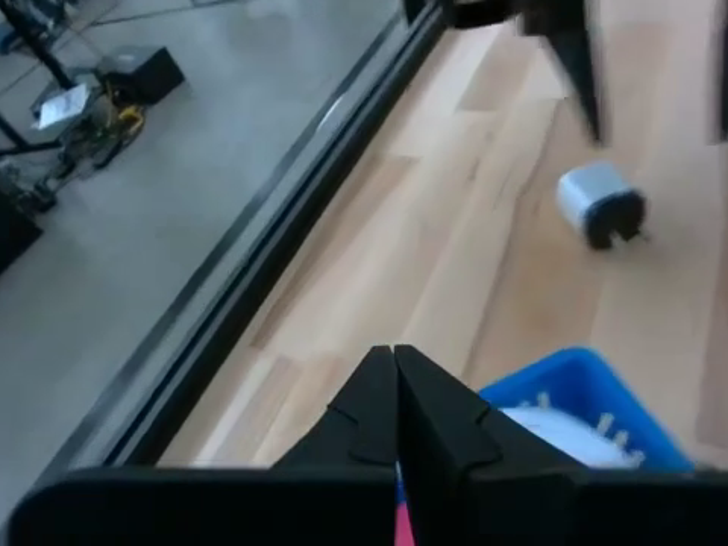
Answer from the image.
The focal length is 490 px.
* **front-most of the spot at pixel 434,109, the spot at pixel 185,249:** the spot at pixel 434,109
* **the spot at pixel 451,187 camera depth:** 12 in
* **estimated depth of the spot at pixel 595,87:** 8 in
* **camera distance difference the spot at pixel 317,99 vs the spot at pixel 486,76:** 70 in
